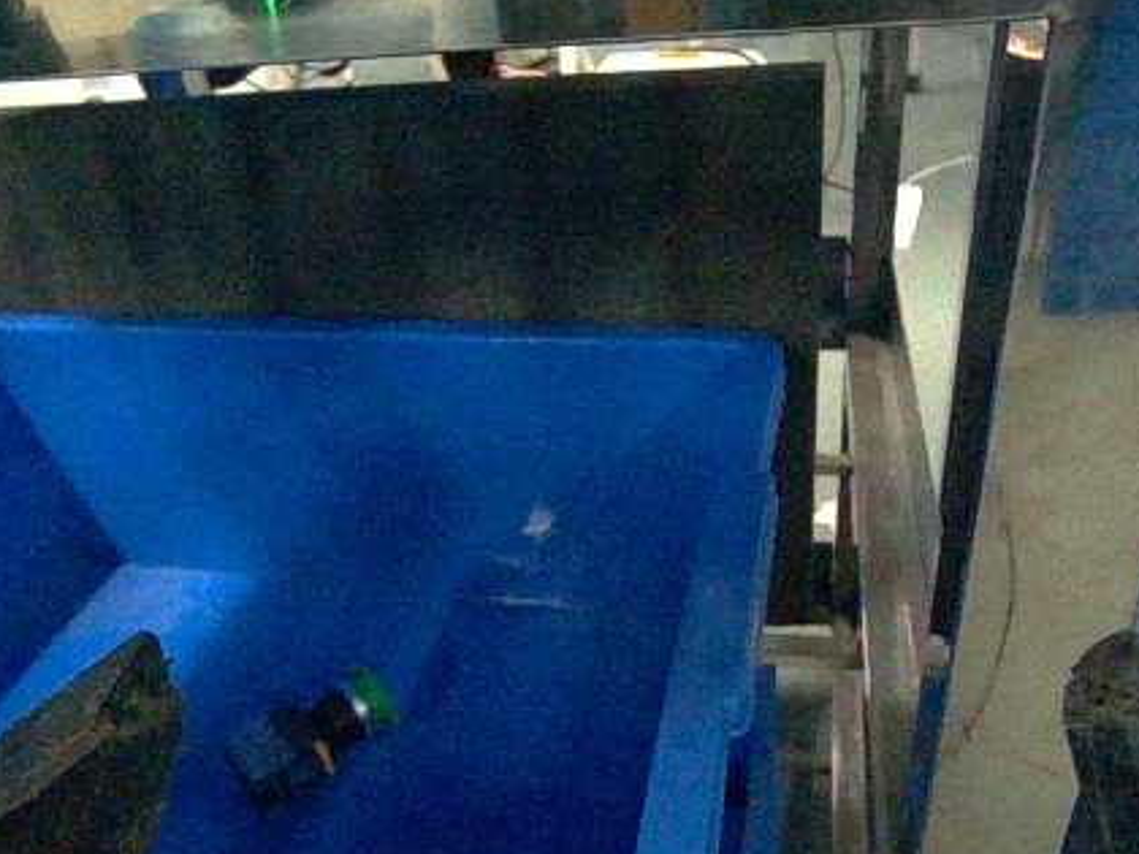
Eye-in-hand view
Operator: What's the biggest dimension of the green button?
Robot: Estimated 2.9 inches.
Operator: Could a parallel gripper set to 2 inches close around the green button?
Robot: yes
